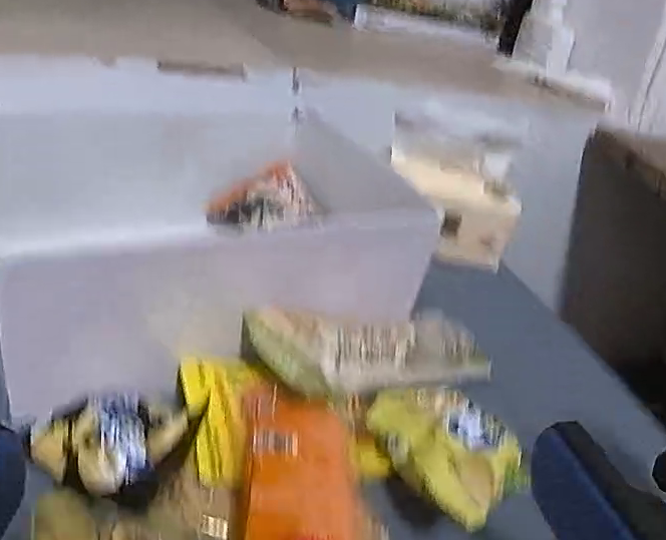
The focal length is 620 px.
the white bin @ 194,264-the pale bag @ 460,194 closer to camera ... white bin
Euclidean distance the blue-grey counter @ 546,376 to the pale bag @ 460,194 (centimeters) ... 18.6
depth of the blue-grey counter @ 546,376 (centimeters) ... 48.8
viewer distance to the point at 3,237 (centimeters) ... 45.7
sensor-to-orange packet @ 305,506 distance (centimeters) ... 27.4
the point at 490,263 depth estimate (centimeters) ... 60.4
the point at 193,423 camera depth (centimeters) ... 29.5
